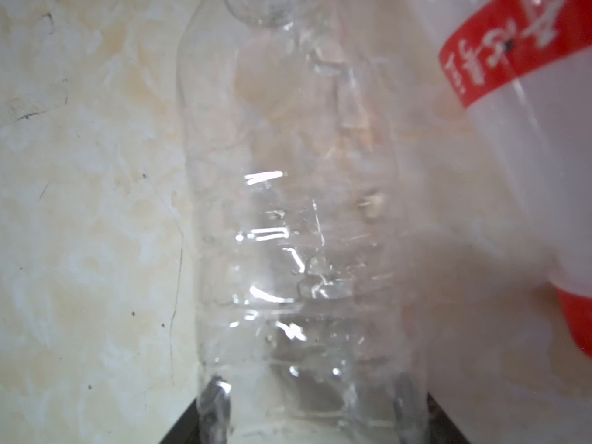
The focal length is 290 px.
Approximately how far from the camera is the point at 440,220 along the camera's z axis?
91 mm

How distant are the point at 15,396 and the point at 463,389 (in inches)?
9.12

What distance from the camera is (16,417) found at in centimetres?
17.5

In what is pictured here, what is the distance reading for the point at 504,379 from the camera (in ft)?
0.279

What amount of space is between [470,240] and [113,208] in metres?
0.150

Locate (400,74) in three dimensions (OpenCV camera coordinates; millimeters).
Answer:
(34, -45, 94)

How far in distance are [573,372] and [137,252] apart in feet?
0.537

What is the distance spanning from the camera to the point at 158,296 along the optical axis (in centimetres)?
13.4

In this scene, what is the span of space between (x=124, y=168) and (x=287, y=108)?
0.084m

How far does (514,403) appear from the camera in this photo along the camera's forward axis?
8.4 centimetres

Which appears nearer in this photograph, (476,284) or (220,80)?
(476,284)

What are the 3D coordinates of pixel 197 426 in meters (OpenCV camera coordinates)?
(-0.024, 0.047, 0.073)

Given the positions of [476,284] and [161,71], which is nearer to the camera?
[476,284]

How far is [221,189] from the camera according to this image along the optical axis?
120mm

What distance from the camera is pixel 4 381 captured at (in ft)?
0.586

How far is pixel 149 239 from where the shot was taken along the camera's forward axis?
0.135 m

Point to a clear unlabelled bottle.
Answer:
(303, 246)
